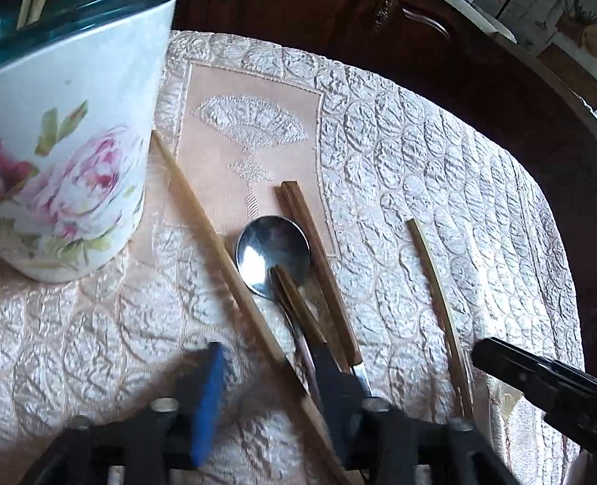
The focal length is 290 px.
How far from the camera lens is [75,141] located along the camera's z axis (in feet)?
0.190

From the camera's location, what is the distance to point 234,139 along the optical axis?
0.185m

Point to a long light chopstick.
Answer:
(230, 271)

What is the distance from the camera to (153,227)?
0.455ft

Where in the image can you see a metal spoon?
(274,254)

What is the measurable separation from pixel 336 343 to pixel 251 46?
21.9cm

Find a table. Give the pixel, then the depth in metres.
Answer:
[432,164], 0.246 metres

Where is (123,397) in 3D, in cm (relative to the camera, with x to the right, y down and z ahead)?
(-7.1, 6.3, 9.1)

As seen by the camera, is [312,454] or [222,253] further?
[222,253]

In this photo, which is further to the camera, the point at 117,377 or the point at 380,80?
the point at 380,80

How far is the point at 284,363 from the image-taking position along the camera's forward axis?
125mm

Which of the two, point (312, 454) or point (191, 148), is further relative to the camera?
point (191, 148)

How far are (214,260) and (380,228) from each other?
114mm

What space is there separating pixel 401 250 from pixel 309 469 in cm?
14.8

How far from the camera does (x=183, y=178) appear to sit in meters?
0.158

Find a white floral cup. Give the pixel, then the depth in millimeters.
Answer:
(43,178), 56 millimeters

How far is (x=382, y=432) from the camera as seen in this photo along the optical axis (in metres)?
0.063

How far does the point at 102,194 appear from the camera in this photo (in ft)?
0.281

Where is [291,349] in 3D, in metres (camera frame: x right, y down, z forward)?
(-0.003, 0.050, 0.131)

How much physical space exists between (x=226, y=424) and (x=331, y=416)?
53 mm

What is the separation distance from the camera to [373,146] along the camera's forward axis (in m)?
0.225

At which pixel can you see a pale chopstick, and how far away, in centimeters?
(437, 283), 18.9 centimeters
